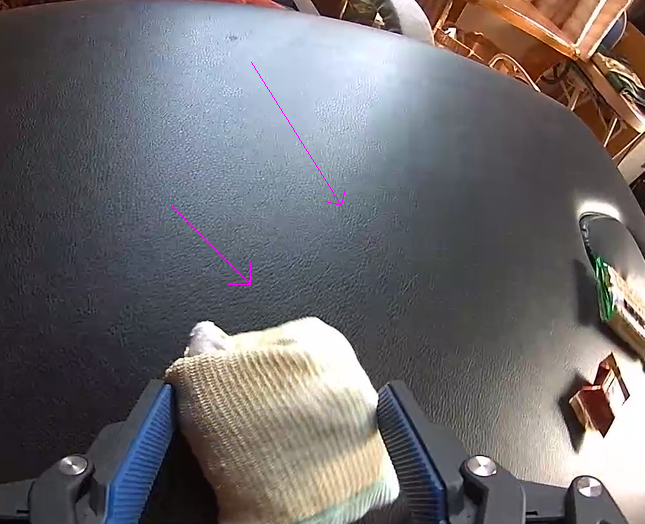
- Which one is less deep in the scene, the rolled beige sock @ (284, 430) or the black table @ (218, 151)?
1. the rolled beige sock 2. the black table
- 1
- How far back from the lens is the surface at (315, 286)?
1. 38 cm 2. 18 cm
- 2
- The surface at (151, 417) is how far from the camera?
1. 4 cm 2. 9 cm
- 2
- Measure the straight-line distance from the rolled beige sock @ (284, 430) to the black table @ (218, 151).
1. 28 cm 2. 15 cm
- 2
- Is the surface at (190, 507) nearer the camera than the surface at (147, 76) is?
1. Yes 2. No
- 1
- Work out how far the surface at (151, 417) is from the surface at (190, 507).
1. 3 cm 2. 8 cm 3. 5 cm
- 3
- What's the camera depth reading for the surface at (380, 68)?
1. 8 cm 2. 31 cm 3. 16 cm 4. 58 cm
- 2
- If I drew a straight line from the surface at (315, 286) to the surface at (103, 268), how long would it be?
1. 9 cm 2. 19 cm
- 1
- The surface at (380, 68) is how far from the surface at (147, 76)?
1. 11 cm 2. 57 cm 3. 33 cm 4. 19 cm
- 4
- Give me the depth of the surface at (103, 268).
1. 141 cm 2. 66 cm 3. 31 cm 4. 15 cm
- 4
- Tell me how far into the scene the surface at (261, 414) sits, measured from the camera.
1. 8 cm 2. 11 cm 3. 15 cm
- 2
